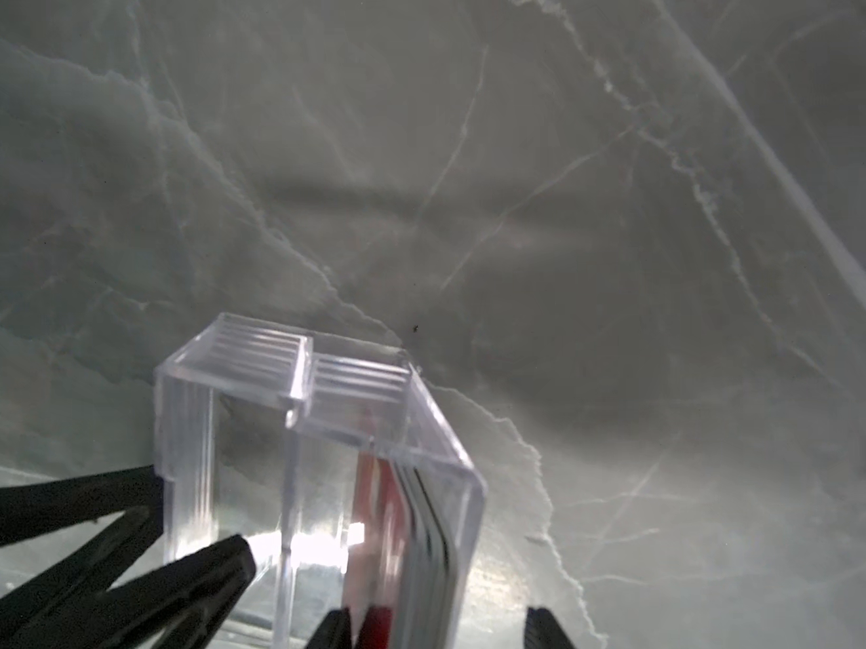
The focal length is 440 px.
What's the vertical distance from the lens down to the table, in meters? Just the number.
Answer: 0.123
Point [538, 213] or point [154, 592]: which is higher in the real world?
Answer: point [154, 592]
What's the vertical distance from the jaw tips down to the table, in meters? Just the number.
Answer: 0.044
